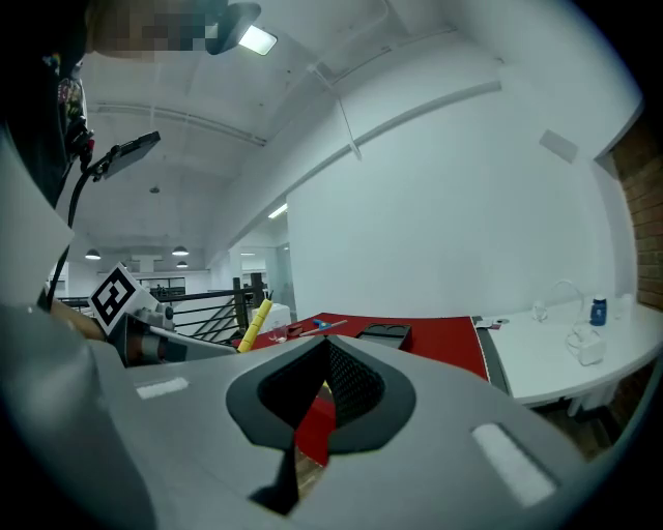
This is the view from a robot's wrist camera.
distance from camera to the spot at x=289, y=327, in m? Approx. 1.002 m
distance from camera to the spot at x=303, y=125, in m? Approx. 1.571 m
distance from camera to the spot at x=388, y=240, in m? Approx. 1.021 m
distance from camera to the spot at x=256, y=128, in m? Approx. 1.888 m
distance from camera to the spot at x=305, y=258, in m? Approx. 1.620 m
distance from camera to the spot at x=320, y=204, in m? Approx. 1.453 m
